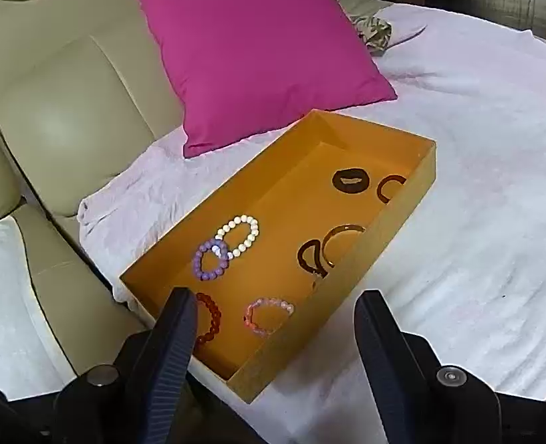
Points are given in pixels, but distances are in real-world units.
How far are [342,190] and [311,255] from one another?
0.112 meters

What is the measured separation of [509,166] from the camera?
0.516m

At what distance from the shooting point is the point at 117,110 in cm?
68.3

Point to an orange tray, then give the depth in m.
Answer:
(406,200), 0.456 m

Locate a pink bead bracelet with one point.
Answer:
(269, 315)

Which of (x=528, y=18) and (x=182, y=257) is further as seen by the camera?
(x=528, y=18)

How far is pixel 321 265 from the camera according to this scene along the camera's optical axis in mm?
456

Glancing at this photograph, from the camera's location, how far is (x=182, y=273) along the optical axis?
0.505 m

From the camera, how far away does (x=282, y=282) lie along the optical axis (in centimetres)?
45.8

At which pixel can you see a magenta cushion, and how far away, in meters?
(259, 47), 0.652 meters

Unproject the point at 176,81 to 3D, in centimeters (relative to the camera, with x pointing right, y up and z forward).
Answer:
(-16.6, 24.0, 66.6)

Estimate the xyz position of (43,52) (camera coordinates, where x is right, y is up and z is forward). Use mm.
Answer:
(-456, 326, 670)

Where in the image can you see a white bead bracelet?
(240, 235)

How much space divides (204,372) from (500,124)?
0.588 metres

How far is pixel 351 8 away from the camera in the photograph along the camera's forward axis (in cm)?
92.0

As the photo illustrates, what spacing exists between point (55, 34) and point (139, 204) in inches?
16.21

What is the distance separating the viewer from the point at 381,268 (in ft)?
1.450

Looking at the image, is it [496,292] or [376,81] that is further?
[376,81]

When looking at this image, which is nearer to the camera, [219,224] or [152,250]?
[152,250]

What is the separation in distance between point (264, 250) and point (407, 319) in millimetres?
192

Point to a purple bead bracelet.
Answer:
[212, 259]

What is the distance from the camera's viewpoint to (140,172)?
2.243ft
